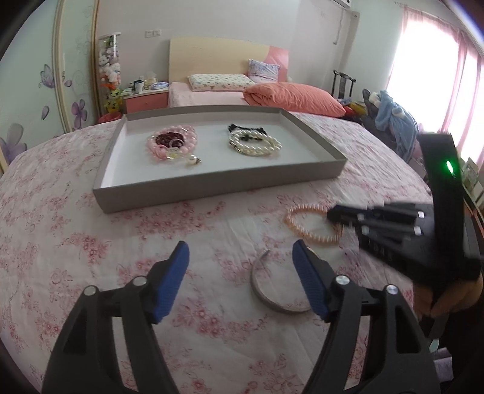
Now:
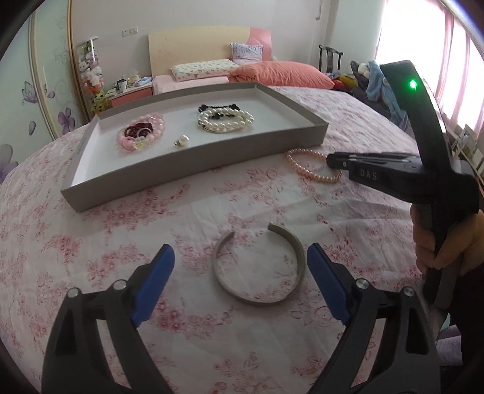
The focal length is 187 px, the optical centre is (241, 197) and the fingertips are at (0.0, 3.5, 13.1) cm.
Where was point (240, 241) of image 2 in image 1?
[273, 258]
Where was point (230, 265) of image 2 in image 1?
[265, 278]
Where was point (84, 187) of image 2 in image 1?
[118, 190]
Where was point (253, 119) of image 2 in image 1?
[280, 146]
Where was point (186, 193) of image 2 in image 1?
[223, 210]
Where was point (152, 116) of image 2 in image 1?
[183, 128]
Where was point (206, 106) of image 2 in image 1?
[235, 126]
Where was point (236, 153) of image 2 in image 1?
[270, 179]
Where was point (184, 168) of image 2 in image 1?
[223, 187]
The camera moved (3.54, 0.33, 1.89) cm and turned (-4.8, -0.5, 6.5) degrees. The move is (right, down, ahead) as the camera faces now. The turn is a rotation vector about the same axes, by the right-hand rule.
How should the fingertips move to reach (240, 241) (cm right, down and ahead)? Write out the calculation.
Same point in image 1: (273, 258)
Lens distortion: small
Without the rotation = (273, 258) rotated by (4.8, 0.5, -6.5) degrees = (280, 237)
Shift in x = 280 - 240 = 40 px
Pixels from centre = 280 - 241 = 39 px
Depth = (focal length * move right - pixels from centre * move ahead) / shift = (187 * 3.54 - 39 * 1.89) / 40 = (661.98 - 73.71) / 40 = 588.27 / 40 = 14.7 cm
Right of the camera = (x - centre x) * depth / focal length = (240 - 241) * 14.7 / 187 = -0.1 cm
Down from the camera = (y - centre y) * depth / focal length = (241 - 197) * 14.7 / 187 = 3.5 cm
Offset = (right, down, depth) - fingertips = (-0.1, 3.5, 14.7) - (0.0, 3.5, 13.1) = (-0.1, 0.0, 1.6) cm
If I closed now, would that point be between the fingertips? no
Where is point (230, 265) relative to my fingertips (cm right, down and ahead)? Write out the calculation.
Same point in image 1: (265, 278)
Lens distortion: small
Without the rotation = (265, 278) rotated by (4.8, 0.5, -6.5) degrees = (274, 257)
Shift in x = 274 - 230 = 44 px
Pixels from centre = 274 - 241 = 33 px
Depth = (focal length * move right - pixels from centre * move ahead) / shift = (187 * 3.54 - 33 * 1.89) / 44 = (661.98 - 62.37) / 44 = 599.61 / 44 = 13.6 cm
Right of the camera ≈ -0.8 cm
Down from the camera ≈ 5.1 cm
Offset = (right, down, depth) - fingertips = (-0.8, 5.1, 13.6) - (0.0, 3.5, 13.1) = (-0.8, 1.6, 0.5) cm
If I closed now, would that point be between the fingertips? maybe
